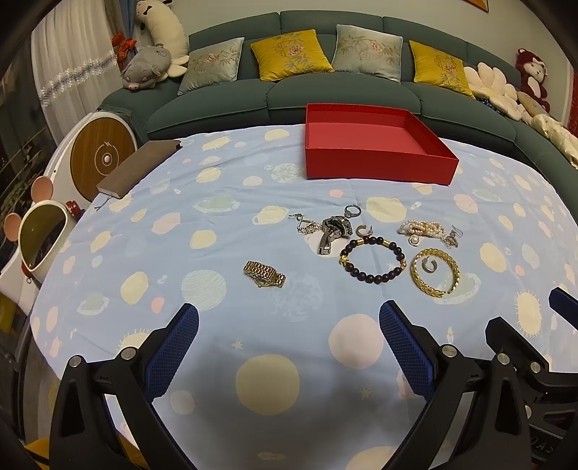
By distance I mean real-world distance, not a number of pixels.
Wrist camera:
From the point at (262, 408) to the point at (125, 225) it is 33.3 cm.
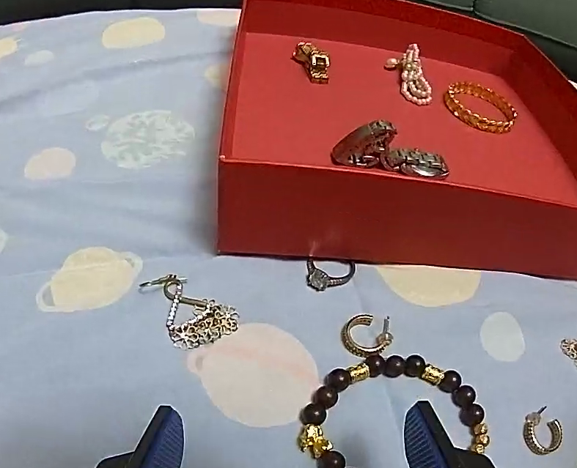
From the point at (259, 193) to the point at (182, 94) it is 14.2 cm.
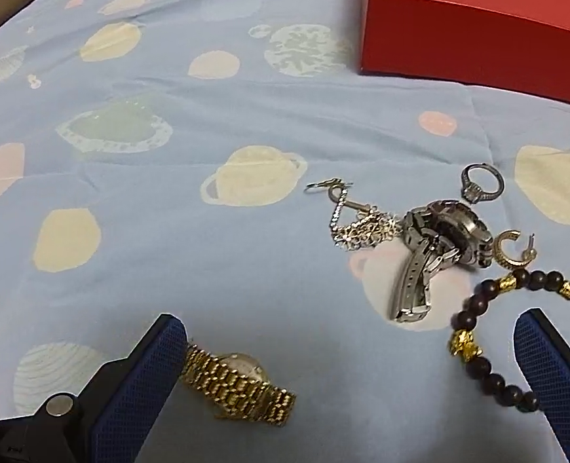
From the point at (428, 115) to the point at (54, 341) it is 19.6 cm.
